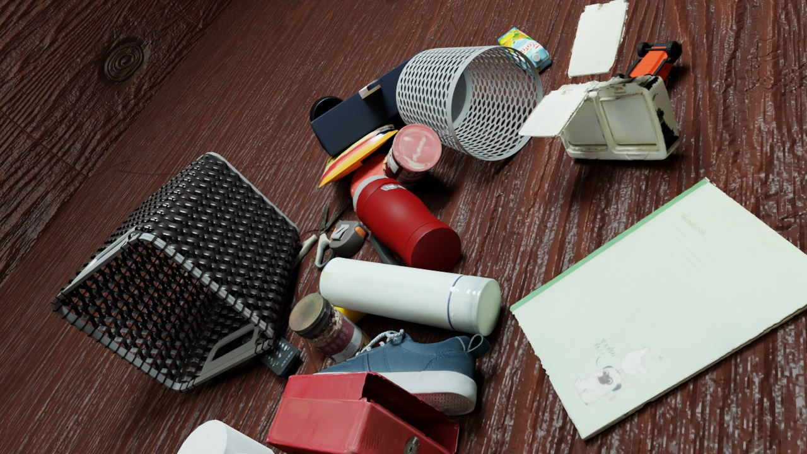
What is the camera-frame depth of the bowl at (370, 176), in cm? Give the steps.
Edges: (385, 155), (354, 210)
True size across the line of sight ≈ 10.8 cm
Size in the image = √((385 − 354)² + (210 − 155)²) = 63 px
Focal length ≈ 580 px
Depth = focal length × true size / size in the image = 580 × 10.8 / 63 = 99.4 cm
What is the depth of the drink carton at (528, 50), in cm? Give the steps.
Edges: (504, 34), (549, 65)
True size across the line of sight ≈ 9.2 cm
Size in the image = √((549 − 504)² + (65 − 34)²) = 55 px
Depth = focal length × true size / size in the image = 580 × 9.2 / 55 = 97.0 cm
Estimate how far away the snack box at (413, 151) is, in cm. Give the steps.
Edges: (428, 126), (396, 180)
True size across the line of sight ≈ 9.6 cm
Size in the image = √((428 − 396)² + (180 − 126)²) = 63 px
Depth = focal length × true size / size in the image = 580 × 9.6 / 63 = 88.4 cm
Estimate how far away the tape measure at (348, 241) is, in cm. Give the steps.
Edges: (330, 236), (367, 236)
True size across the line of sight ≈ 6.1 cm
Size in the image = 367 − 330 = 37 px
Depth = focal length × true size / size in the image = 580 × 6.1 / 37 = 95.6 cm
